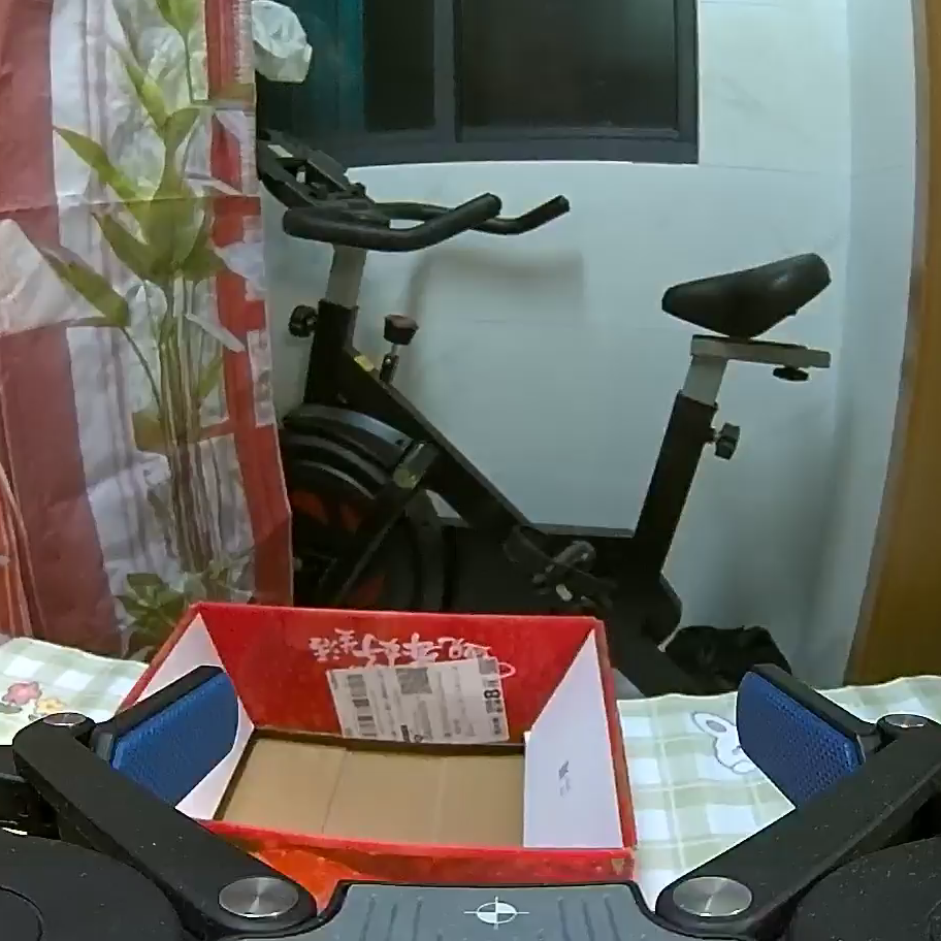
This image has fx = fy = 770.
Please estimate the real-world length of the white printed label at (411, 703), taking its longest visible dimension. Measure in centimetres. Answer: About 13.0 centimetres, I think.
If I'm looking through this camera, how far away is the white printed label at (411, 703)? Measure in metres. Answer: The camera is 0.571 metres from the white printed label at (411, 703).
